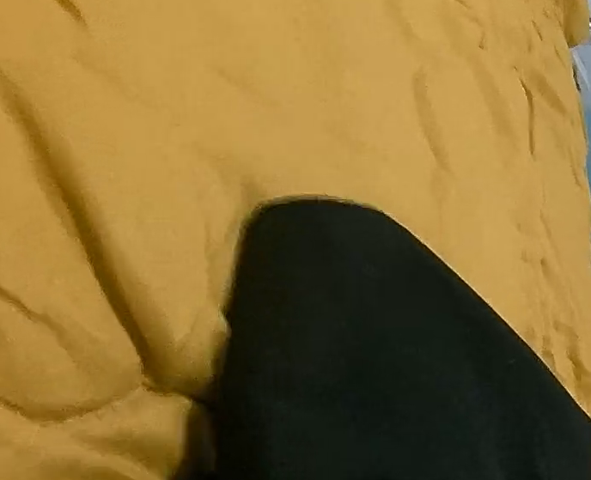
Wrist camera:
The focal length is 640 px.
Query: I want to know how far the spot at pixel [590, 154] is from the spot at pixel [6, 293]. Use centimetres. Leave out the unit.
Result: 202.3
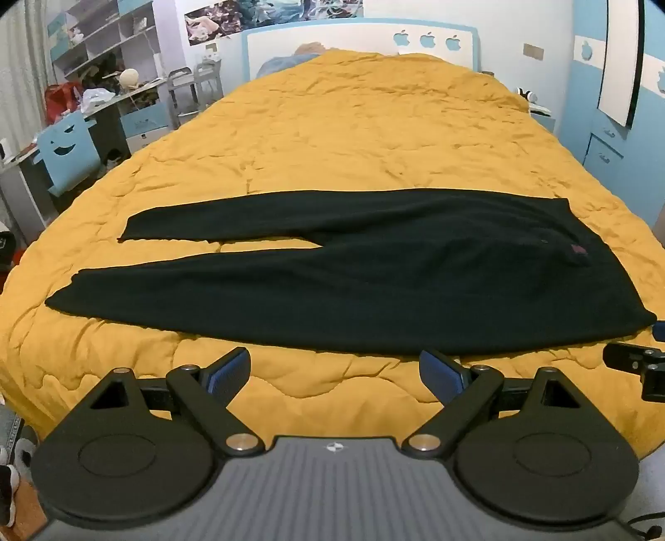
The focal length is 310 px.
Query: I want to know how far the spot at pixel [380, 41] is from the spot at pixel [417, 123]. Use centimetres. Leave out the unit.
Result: 124.0
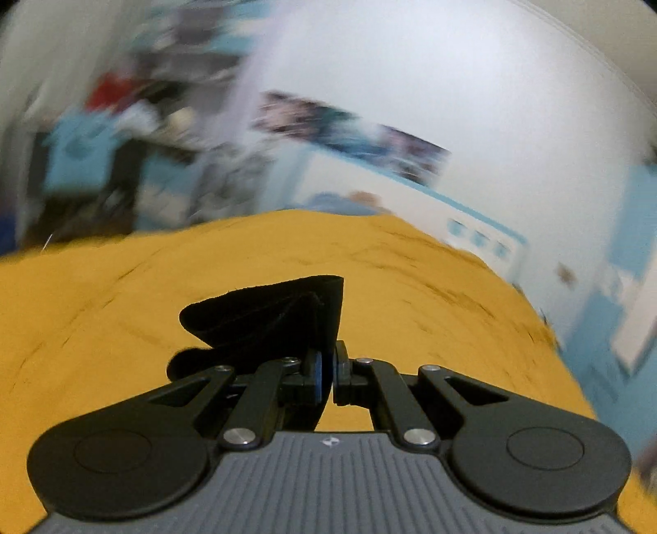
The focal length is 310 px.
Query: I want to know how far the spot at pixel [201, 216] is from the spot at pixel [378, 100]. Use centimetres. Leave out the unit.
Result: 141.7
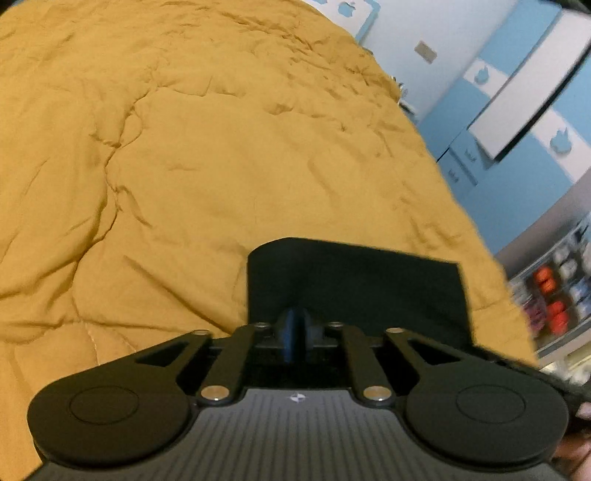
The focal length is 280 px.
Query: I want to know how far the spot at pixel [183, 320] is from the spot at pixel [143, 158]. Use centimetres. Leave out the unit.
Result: 15.6
